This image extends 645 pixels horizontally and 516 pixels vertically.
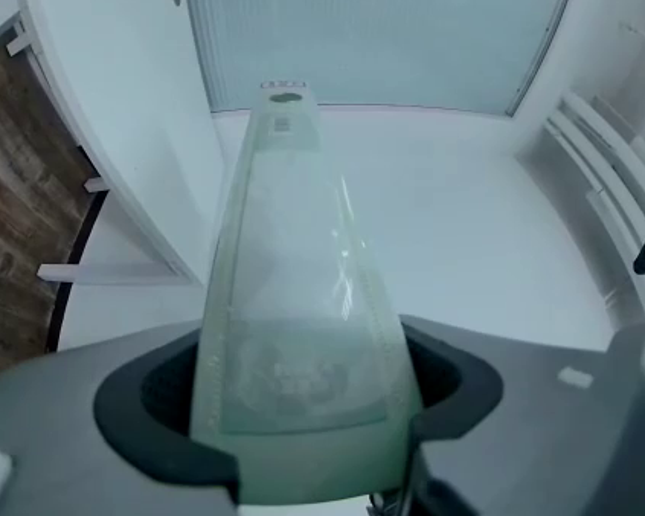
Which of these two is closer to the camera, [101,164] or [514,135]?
[101,164]

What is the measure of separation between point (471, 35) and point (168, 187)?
3.998 feet

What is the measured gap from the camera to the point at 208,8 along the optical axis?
0.396 metres

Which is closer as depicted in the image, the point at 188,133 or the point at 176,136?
the point at 176,136

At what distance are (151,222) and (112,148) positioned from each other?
0.172 metres

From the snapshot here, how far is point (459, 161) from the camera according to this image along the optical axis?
1120mm

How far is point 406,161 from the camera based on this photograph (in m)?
1.071

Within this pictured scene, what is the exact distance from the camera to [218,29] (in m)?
0.469

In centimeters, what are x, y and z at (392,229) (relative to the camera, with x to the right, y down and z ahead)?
(28.3, -10.8, 90.5)

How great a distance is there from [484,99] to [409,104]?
1.477 feet

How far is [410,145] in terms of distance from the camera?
1.043m

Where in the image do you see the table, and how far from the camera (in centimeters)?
(113, 95), 22.4 centimeters

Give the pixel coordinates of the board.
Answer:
(290, 280)

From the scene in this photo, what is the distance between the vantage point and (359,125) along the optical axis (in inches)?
35.50

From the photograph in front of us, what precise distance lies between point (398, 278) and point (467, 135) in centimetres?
91.3

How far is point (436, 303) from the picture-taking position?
782 mm

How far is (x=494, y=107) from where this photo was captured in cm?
90.5

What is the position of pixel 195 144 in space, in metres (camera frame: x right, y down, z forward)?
(-0.406, -0.348, 0.607)

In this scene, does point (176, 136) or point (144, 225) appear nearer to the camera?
point (144, 225)
